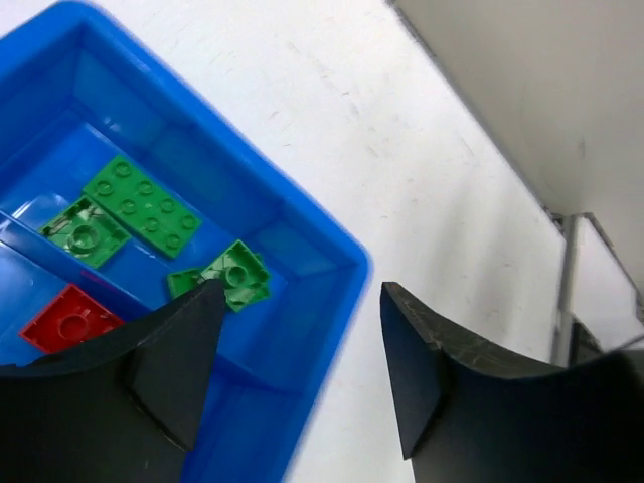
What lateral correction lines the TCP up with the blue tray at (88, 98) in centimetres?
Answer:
Left 12.1 cm.
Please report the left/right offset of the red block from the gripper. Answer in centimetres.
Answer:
Left 11.1 cm.
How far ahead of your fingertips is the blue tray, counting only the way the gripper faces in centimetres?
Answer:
11.7 cm.
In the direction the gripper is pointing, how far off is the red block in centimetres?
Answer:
1.0 cm.
